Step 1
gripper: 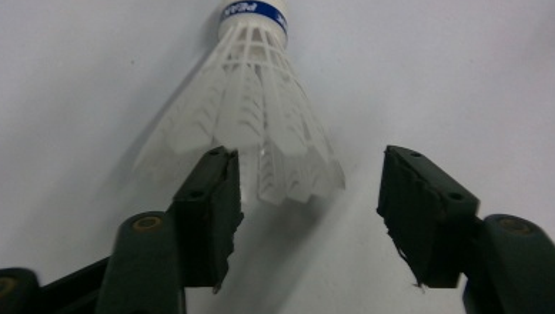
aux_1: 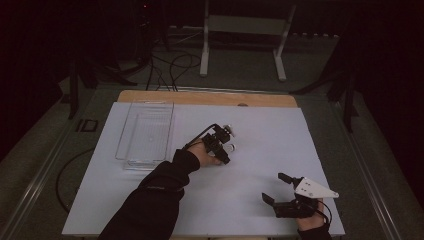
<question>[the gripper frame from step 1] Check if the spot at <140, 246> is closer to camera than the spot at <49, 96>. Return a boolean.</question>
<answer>true</answer>
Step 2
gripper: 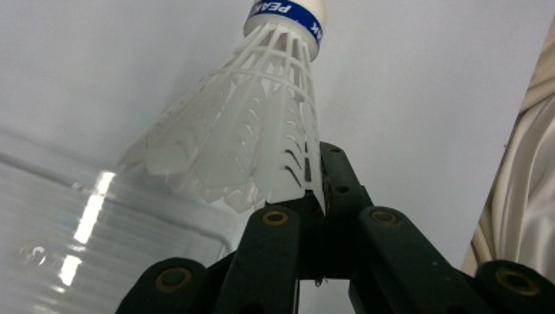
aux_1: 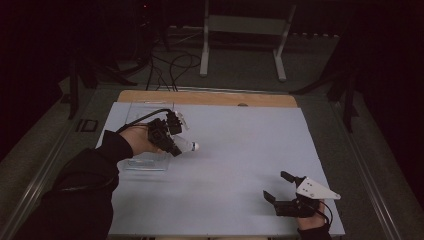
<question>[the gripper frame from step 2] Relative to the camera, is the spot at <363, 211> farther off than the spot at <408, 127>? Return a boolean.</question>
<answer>false</answer>
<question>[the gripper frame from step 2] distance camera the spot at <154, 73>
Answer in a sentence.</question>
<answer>It's about 9.1 in away.</answer>
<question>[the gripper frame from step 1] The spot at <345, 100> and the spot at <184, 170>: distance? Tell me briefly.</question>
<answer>~2.8 in</answer>
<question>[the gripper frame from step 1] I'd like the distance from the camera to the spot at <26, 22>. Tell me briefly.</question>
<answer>About 4.8 in from the camera.</answer>
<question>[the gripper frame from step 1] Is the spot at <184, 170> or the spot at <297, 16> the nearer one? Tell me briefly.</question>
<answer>Should be the spot at <184, 170>.</answer>
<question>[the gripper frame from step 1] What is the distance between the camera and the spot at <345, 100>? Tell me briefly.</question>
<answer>Looks like 5.2 in.</answer>
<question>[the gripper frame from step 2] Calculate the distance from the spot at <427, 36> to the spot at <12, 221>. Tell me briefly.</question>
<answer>13.6 in</answer>
